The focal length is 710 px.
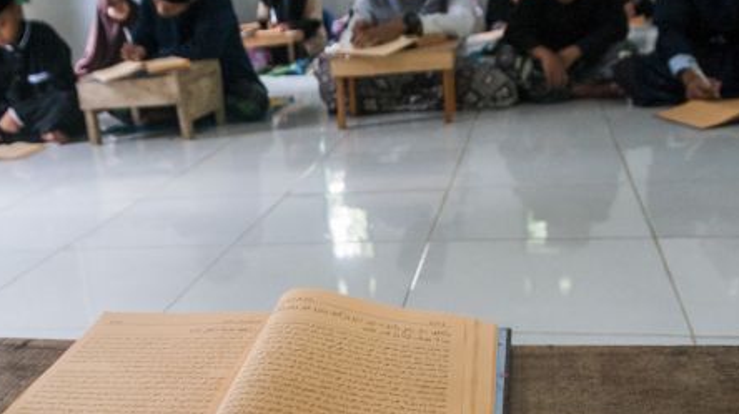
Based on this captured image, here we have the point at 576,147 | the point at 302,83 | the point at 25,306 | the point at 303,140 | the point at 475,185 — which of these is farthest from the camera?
the point at 302,83

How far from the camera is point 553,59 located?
3364mm

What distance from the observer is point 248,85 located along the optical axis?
3.68 meters

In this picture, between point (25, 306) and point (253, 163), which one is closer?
point (25, 306)

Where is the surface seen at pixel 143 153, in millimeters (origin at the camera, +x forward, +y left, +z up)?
(3086, 1003, 236)

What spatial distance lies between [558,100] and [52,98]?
2.54 meters

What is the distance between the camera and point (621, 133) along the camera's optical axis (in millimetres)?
2698

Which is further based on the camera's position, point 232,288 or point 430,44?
point 430,44

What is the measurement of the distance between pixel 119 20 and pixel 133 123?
816mm

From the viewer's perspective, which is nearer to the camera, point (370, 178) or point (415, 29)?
point (370, 178)

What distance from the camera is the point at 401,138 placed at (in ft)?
9.58

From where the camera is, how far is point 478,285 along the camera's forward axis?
4.67ft

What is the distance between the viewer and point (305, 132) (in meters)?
3.24

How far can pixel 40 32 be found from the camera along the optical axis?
141 inches

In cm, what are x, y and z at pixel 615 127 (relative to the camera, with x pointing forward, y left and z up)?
(282, -94, 31)

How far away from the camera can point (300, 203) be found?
209 centimetres

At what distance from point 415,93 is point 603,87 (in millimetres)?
876

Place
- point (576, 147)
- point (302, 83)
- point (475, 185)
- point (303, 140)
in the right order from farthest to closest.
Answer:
point (302, 83) > point (303, 140) > point (576, 147) > point (475, 185)

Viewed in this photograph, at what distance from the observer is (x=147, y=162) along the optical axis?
2.90 meters

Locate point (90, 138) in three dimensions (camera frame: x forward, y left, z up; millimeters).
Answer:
(3413, 1381, 337)

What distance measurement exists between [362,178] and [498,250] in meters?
0.81

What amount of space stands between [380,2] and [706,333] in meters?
2.74

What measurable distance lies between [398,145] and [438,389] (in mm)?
2341
